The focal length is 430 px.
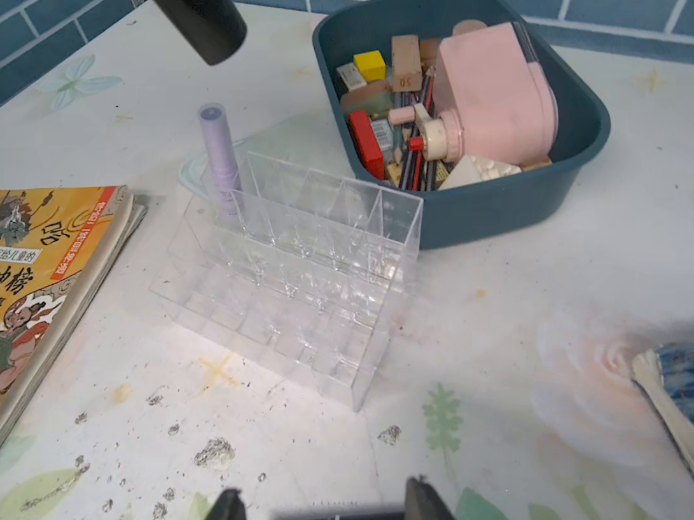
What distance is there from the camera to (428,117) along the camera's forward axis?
1.056 ft

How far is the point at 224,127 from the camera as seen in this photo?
0.837ft

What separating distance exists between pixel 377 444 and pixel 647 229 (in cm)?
23.2

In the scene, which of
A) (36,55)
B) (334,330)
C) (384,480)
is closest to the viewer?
(384,480)

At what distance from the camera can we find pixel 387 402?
0.255m

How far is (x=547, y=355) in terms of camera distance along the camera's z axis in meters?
0.265

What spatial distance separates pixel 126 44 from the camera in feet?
1.803

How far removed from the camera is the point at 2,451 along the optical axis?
0.252 metres

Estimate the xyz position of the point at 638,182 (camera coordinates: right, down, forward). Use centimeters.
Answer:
(21.5, -5.4, 33.7)

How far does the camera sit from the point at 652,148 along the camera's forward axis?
0.357m

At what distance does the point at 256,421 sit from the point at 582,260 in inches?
9.24

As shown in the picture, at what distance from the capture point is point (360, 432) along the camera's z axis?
0.808ft

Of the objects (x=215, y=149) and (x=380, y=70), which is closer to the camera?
(x=215, y=149)

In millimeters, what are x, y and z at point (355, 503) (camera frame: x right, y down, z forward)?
(4, 119, 226)

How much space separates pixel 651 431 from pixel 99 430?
314 mm

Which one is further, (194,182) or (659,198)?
(194,182)

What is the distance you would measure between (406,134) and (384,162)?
0.026 m

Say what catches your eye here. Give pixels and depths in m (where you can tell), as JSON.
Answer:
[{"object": "floral tabletop", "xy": [525, 365], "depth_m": 0.263}, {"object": "slim pale lilac lipstick", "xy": [217, 154], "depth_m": 0.265}, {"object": "clear acrylic grid organizer", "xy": [292, 273]}]
